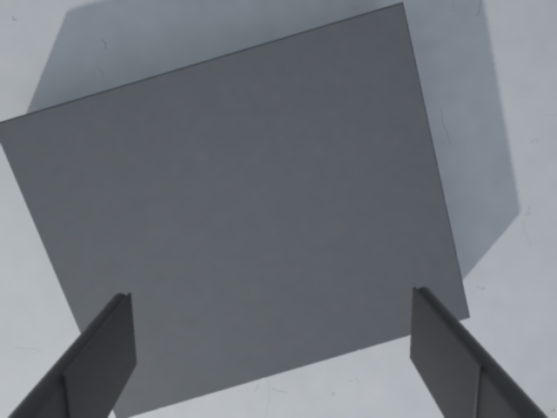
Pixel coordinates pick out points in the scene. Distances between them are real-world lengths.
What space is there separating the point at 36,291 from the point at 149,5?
141mm

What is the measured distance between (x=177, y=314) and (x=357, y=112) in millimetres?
114

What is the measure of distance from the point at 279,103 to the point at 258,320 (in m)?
0.09

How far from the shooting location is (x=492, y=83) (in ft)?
0.68

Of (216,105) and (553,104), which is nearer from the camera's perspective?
(216,105)

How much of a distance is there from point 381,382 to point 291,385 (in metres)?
0.05

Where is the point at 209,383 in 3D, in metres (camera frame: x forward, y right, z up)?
(0.203, -0.031, -0.078)

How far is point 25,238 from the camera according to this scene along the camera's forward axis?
0.689 ft

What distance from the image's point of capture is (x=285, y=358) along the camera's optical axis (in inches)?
7.99

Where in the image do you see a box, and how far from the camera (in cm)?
[246, 206], 18.8 cm

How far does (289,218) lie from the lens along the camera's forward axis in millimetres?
190

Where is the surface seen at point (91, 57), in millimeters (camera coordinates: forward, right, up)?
(196, -80, 65)

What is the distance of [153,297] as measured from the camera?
194 millimetres

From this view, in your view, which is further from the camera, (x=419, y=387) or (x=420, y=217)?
(x=419, y=387)

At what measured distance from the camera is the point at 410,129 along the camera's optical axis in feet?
0.61

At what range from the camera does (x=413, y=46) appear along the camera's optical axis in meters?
0.20

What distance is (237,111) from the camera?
0.18m
